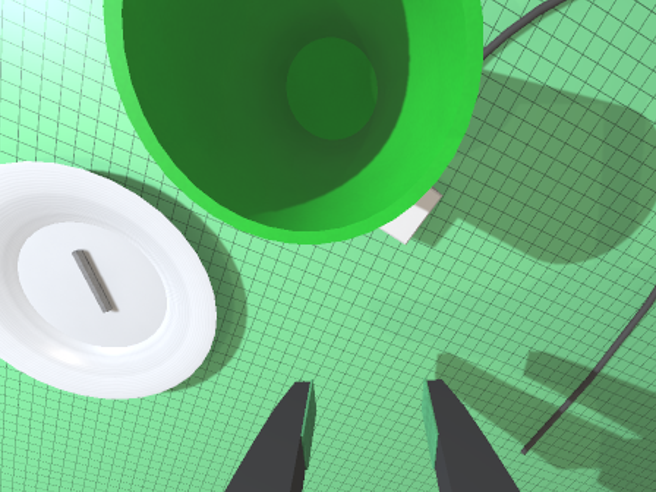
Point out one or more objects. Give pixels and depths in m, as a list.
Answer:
- plate (47, 295): 0.216 m
- cup (295, 66): 0.165 m

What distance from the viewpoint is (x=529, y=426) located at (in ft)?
0.763

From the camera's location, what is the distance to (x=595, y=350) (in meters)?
0.207

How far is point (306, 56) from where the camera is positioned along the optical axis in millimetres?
163

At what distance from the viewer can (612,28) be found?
15.2cm

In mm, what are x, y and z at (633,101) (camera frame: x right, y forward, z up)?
(142, 161, 66)

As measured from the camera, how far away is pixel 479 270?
0.640 feet

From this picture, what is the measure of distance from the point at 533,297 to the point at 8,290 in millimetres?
294

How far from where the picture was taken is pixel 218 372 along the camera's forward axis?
233mm

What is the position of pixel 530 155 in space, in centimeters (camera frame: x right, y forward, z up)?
(10.1, 17.2, 4.3)

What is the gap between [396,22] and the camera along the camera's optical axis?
0.336ft

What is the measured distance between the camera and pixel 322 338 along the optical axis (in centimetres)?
21.8
